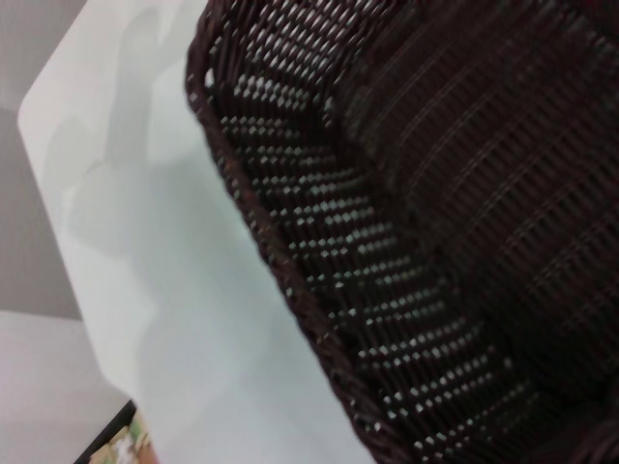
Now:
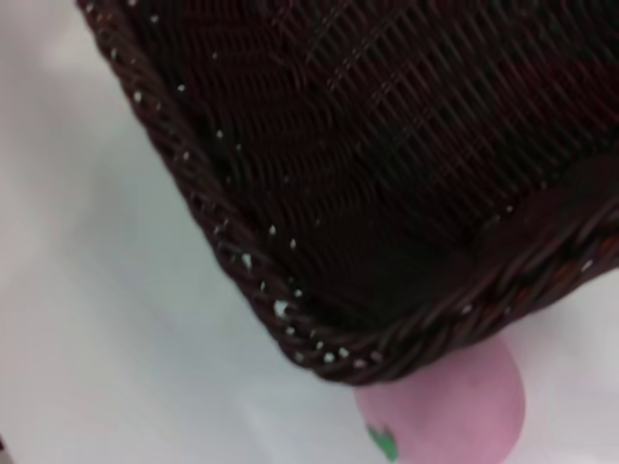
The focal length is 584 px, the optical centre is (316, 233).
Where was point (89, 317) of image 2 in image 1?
[259, 443]
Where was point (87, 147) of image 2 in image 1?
[265, 293]
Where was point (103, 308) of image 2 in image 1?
[271, 436]
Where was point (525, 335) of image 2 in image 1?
out of view
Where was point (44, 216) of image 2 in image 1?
[229, 350]
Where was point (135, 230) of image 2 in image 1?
[299, 366]
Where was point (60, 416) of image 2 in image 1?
out of view
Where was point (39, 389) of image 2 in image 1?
out of view
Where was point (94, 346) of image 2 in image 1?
out of view
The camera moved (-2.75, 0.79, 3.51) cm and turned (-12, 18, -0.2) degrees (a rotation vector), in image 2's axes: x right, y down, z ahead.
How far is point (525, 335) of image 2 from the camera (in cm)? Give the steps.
Match in image 1: out of view, so can't triangulate
Depth by eye ≈ 24.7 cm
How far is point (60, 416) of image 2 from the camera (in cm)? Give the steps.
Match in image 1: out of view, so can't triangulate
Depth by eye ≈ 34.0 cm
